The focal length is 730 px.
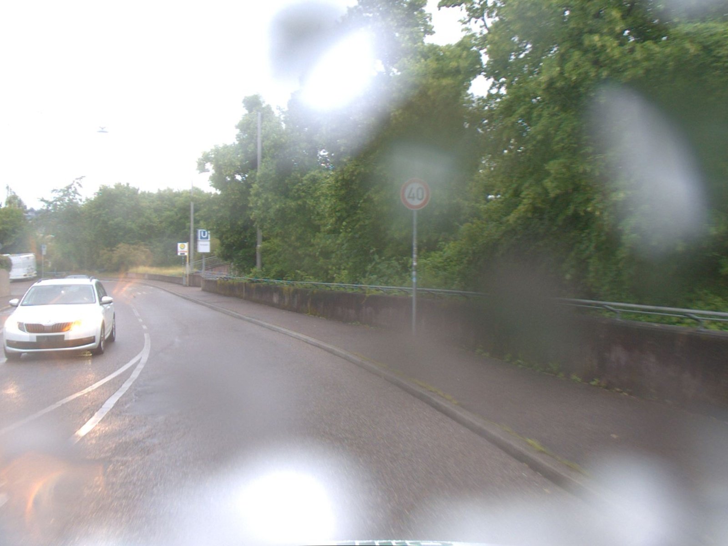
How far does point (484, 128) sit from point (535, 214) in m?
1.95

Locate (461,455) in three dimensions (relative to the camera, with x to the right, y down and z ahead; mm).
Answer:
(844, 1505, 6390)

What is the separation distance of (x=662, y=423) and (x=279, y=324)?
593 inches

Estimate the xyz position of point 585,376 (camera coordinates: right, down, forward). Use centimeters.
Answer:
(281, 126, 936)

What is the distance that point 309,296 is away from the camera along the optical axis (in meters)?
23.0

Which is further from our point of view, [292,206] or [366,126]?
[292,206]

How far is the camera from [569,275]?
12.6 meters

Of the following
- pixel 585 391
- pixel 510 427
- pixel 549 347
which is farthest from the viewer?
pixel 549 347

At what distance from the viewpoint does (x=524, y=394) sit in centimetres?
894

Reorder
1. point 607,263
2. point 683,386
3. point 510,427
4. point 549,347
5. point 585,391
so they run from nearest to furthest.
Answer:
point 510,427
point 683,386
point 585,391
point 549,347
point 607,263

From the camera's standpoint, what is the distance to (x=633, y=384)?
846cm

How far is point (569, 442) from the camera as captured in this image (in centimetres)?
640

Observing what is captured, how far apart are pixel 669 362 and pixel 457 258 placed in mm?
9234

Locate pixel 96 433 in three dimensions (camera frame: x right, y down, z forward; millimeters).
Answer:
(-2734, 1562, 7484)

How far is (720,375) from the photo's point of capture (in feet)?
23.2

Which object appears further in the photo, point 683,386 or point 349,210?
point 349,210

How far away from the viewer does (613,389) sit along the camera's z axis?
8.80m

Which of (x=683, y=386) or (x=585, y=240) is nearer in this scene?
(x=683, y=386)

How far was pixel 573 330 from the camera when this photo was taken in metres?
9.68

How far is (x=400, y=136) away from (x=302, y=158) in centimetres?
956

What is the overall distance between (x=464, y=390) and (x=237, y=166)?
94.3 ft

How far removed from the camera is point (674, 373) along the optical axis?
7651mm

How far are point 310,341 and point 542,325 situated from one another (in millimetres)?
6559
